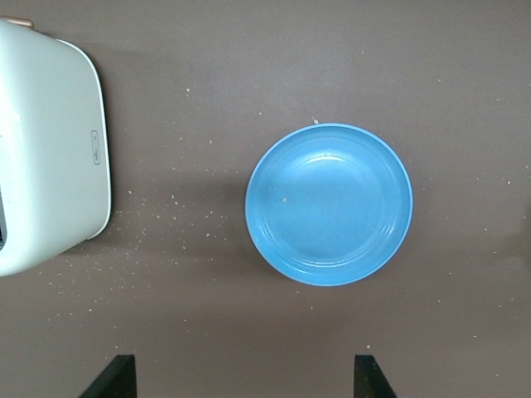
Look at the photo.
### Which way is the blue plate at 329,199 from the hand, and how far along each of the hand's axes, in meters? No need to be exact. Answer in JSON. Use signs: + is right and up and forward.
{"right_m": 0.08, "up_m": 0.07, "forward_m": 0.30}

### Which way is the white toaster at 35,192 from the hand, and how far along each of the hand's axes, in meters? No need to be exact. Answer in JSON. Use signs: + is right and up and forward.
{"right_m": -0.19, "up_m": 0.08, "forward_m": 0.15}

